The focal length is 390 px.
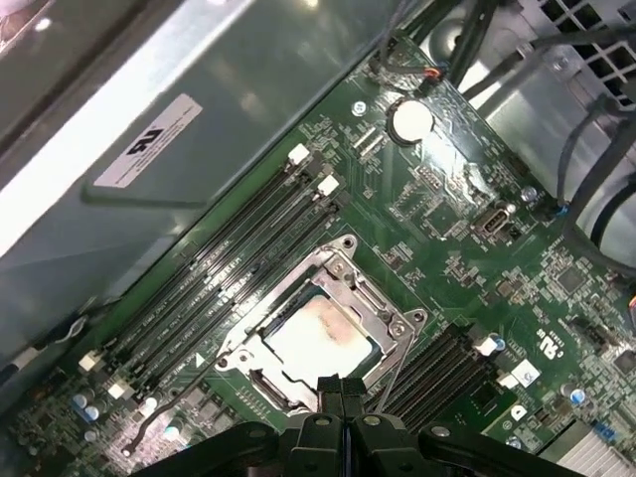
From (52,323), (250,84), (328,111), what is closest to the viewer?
(250,84)

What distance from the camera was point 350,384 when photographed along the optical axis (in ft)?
0.477

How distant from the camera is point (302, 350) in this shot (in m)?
0.208

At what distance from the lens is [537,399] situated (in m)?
0.222

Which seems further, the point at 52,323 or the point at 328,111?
the point at 328,111

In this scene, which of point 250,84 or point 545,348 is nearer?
point 250,84

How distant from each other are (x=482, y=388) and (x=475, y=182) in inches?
4.35

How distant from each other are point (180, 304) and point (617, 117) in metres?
0.264

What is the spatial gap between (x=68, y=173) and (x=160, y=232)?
12.1 centimetres

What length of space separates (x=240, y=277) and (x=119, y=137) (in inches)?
6.06

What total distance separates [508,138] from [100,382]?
0.837ft

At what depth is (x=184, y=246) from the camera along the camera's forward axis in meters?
0.209

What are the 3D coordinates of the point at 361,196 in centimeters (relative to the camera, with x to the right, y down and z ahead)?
(2.3, -2.5, 21.0)

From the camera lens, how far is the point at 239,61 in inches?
3.92

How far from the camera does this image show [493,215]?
199 mm

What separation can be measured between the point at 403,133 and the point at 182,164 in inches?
4.67

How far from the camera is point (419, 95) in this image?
8.07 inches

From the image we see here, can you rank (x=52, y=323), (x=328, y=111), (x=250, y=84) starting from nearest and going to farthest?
(x=250, y=84) → (x=52, y=323) → (x=328, y=111)

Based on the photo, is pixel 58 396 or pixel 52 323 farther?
pixel 58 396

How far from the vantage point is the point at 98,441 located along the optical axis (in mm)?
220

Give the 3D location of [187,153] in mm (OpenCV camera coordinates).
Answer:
(-41, -28, 123)

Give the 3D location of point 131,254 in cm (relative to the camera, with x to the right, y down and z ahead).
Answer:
(-8.3, 0.5, 17.4)

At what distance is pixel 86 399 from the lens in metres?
0.210
